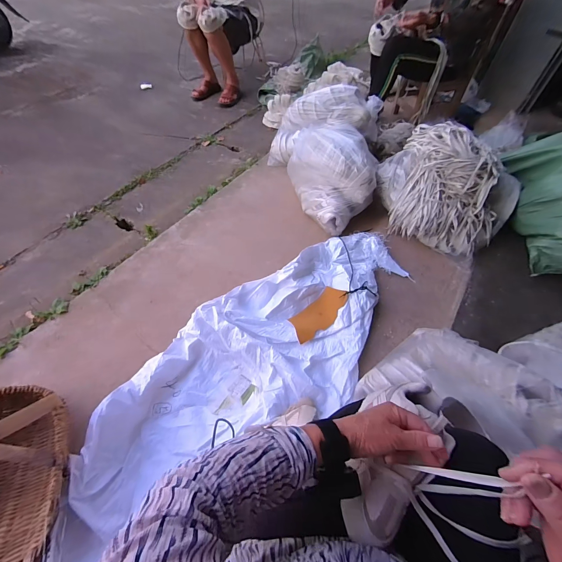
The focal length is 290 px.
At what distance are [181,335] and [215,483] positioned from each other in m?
0.732

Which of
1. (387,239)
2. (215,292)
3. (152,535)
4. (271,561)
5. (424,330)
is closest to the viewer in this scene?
(152,535)

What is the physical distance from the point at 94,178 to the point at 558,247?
7.897ft

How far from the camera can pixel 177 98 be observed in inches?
90.94

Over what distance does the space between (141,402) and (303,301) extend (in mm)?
596

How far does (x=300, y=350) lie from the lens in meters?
0.931

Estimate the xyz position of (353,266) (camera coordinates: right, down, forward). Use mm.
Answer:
(282, -57, 1142)

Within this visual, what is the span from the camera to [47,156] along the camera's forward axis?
192.2 cm

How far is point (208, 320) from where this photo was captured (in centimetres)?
94.4

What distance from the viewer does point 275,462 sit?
31.3cm

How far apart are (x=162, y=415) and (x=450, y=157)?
1.329 m

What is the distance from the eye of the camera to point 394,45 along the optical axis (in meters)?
1.470

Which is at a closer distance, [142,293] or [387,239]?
[142,293]

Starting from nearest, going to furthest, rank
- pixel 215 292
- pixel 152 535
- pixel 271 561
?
1. pixel 152 535
2. pixel 271 561
3. pixel 215 292

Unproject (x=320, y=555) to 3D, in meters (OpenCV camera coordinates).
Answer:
(0.041, 0.286, 0.305)

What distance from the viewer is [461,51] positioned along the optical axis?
5.278 feet

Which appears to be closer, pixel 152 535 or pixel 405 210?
pixel 152 535

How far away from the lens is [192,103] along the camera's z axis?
2.288 metres

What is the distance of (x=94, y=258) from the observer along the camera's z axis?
4.050 feet

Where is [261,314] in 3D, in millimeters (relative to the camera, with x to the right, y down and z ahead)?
(-70, 124, 1076)

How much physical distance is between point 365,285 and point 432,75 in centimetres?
136.6

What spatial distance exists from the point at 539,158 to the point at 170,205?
1625mm

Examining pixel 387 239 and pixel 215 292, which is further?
pixel 387 239
